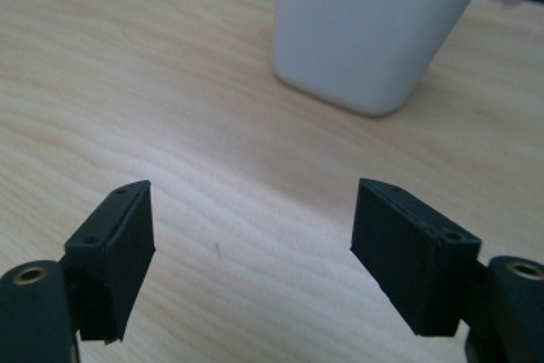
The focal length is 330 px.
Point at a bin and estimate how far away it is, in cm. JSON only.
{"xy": [360, 46], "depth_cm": 19.8}
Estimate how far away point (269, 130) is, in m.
0.225
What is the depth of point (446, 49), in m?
0.282
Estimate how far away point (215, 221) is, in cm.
18.5
